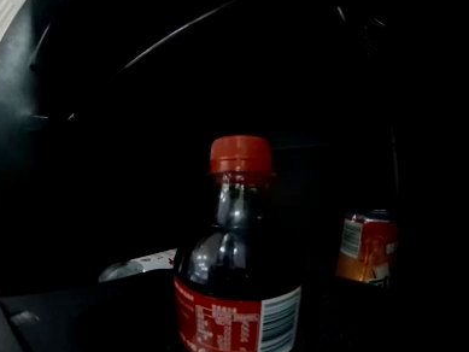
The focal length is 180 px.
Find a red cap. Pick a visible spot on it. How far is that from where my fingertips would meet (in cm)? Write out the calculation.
Where the fingertips would meet: at (226, 267), depth ≈ 10.7 cm
Red cap: at (239, 154), depth ≈ 7.4 cm
Ahead = object depth − fingertip depth = 7.4 − 10.7 = -3.3 cm
Right of the fingertips ≈ 0.8 cm
Down from the fingertips ≈ -6.5 cm
Straight-line distance = √(ahead² + right² + down²) = √((-3.3)² + 0.8² + (-6.5)²) = 7.3 cm
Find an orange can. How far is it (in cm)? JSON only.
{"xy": [368, 247], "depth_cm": 15.4}
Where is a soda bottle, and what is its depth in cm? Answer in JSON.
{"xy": [236, 280], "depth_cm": 5.9}
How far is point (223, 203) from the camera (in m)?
0.08
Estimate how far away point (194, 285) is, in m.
0.06
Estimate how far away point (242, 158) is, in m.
0.07
